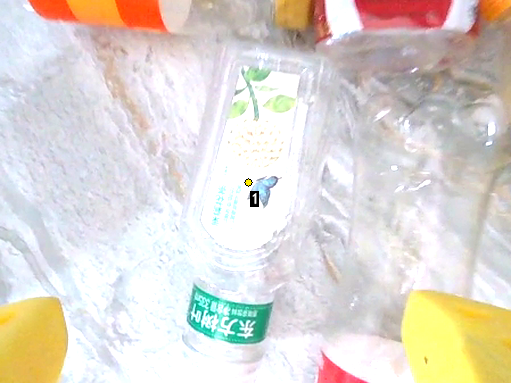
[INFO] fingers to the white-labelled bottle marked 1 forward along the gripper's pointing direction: 0.095 meters
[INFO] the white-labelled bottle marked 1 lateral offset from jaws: 0.008 meters to the right
